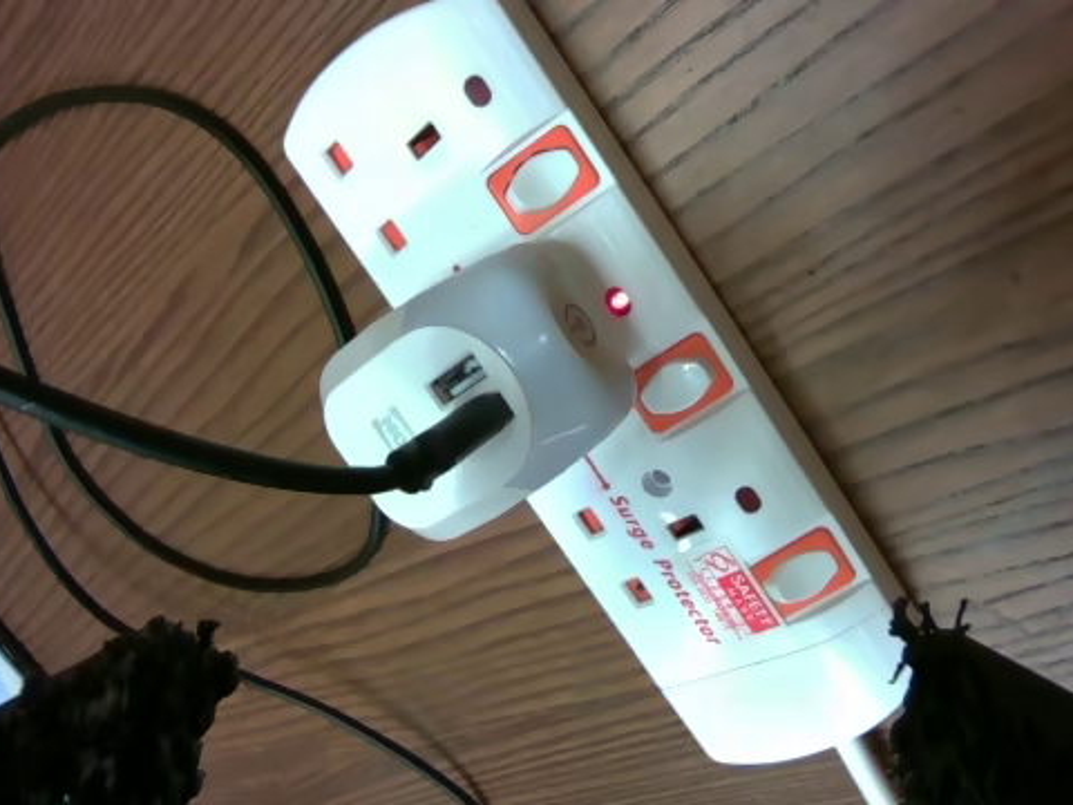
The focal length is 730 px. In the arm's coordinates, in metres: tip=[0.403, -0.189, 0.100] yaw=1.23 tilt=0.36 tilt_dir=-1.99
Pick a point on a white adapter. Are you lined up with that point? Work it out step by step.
White adapter: pixel (499, 332)
Going straight down, the gripper lands at: (692, 422)
Gap right in the picture ~ -0.032 m
Gap up in the picture ~ 0.027 m
Picture right, in the arm's axes = (cos(yaw), sin(yaw)) = (cos(1.23), sin(1.23)) = (0.334, 0.942)
Picture up, in the arm's axes = (-sin(yaw), cos(yaw)) = (-0.942, 0.334)
Move = gap right * picture right + gap up * picture up = -0.032 * (0.334, 0.942) + 0.027 * (-0.942, 0.334) = (-0.036, -0.021) m
Goal = tip + move = (0.403, -0.189) + (-0.036, -0.021) = (0.367, -0.210) m
Length of the move = sqrt((-0.036)**2 + (-0.021)**2) = 0.042 m
Lined up (within 0.02 m)? 0.042 >= 0.02, so no
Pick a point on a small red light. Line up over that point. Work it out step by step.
Small red light: pixel (620, 302)
Going straight down, the gripper lands at: (692, 422)
Gap right in the picture ~ -0.018 m
Gap up in the picture ~ 0.026 m
Picture right, in the arm's axes = (cos(yaw), sin(yaw)) = (cos(1.23), sin(1.23)) = (0.334, 0.942)
Picture up, in the arm's axes = (-sin(yaw), cos(yaw)) = (-0.942, 0.334)
Move = gap right * picture right + gap up * picture up = -0.018 * (0.334, 0.942) + 0.026 * (-0.942, 0.334) = (-0.031, -0.008) m
Goal = tip + move = (0.403, -0.189) + (-0.031, -0.008) = (0.372, -0.197) m
Length of the move = sqrt((-0.031)**2 + (-0.008)**2) = 0.032 m
Lined up before the move (within 0.02 m)? 0.032 >= 0.02, so no
